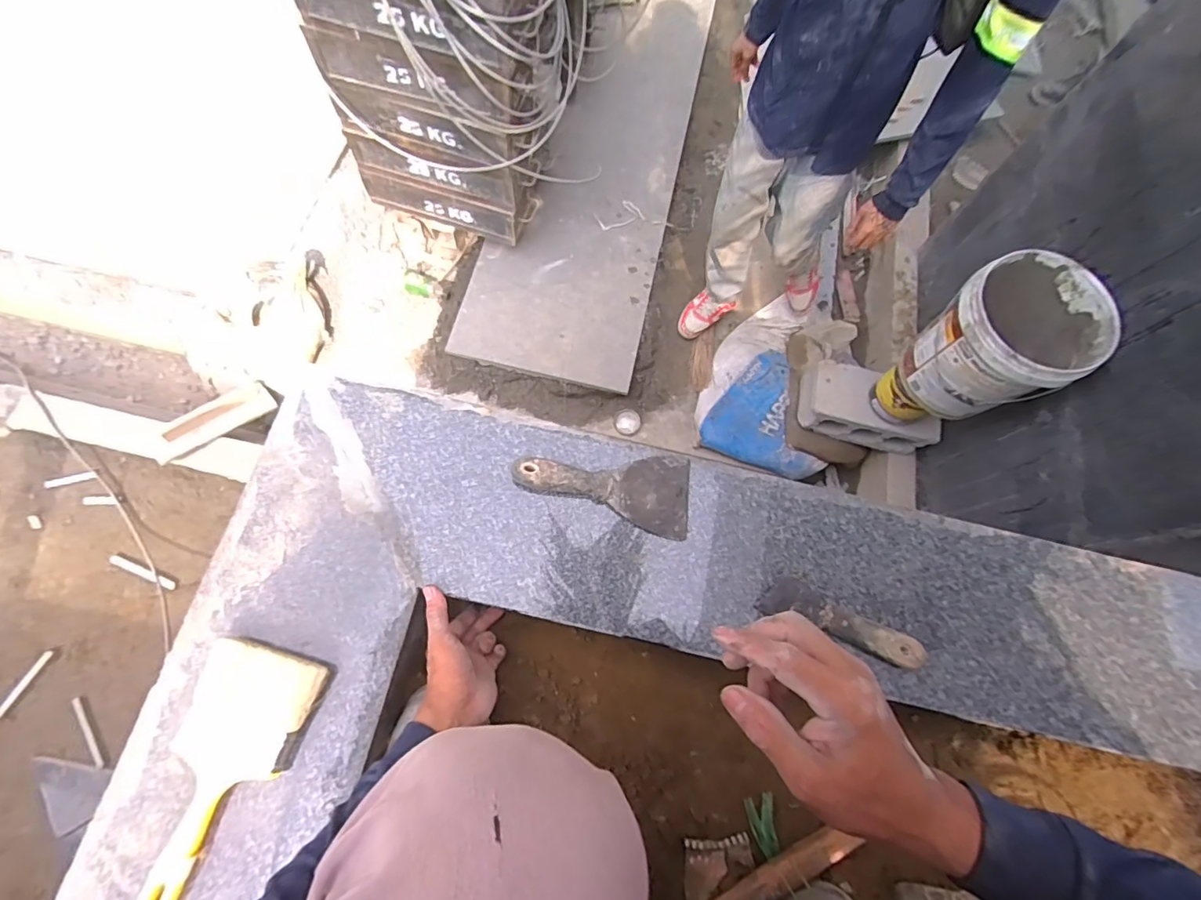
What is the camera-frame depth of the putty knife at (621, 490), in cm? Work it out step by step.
Edges: (512, 479), (689, 485)
Actual span parallel to the image plane: about 19.6 cm
Apparent span = sqrt((689 - 512)^2 + (485 - 479)^2) = 177 px
Focal length: about 510 px
Depth = focal length * actual span / apparent span = 510 * 19.6 / 177 = 56.5 cm
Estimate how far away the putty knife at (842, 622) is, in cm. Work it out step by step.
Edges: (764, 591), (927, 654)
Actual span parallel to the image plane: about 18.6 cm
Apparent span = sqrt((927 - 764)^2 + (654 - 591)^2) = 175 px
Depth = focal length * actual span / apparent span = 510 * 18.6 / 175 = 54.2 cm
